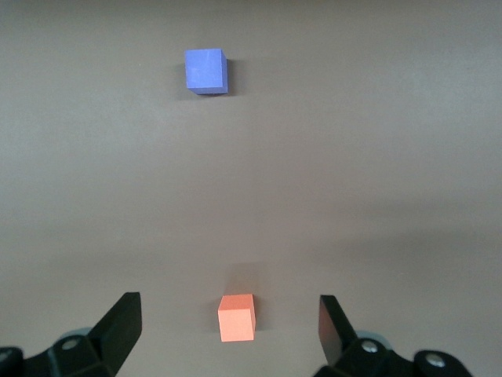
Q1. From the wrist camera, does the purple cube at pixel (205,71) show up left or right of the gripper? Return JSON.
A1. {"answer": "left"}

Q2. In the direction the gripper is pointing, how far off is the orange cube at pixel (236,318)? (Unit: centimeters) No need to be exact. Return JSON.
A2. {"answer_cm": 37}

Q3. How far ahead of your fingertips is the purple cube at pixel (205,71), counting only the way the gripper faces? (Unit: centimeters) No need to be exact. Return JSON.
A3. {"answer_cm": 35}

